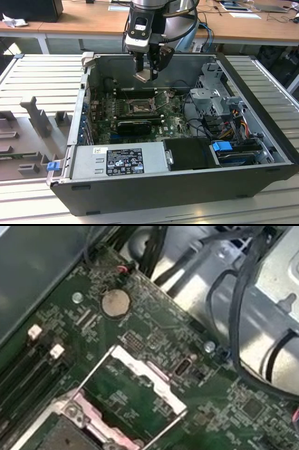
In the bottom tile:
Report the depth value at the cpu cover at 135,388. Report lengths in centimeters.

approximately 31.6 cm

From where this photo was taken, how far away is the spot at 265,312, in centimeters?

approximately 35.2 cm

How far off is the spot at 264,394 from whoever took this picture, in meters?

approximately 0.327 m

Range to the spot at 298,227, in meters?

approximately 0.260 m

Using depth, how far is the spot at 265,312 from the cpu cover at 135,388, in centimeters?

approximately 11.6 cm

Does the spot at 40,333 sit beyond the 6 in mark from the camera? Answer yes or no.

yes

